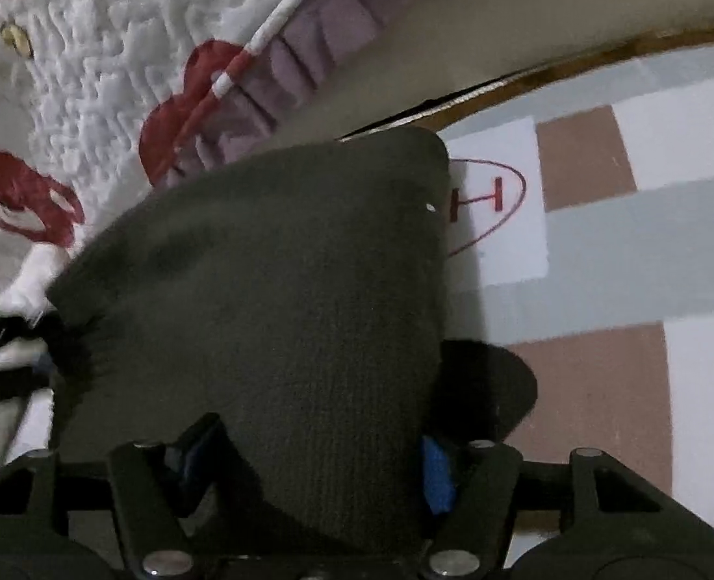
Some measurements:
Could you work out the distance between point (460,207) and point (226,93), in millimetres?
About 194mm
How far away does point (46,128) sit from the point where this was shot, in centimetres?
About 37.9cm
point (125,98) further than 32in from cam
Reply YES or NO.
NO
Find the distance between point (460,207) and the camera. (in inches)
About 9.4in
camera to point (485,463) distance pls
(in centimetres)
About 8.4cm
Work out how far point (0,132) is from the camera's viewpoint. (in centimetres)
About 38.5cm
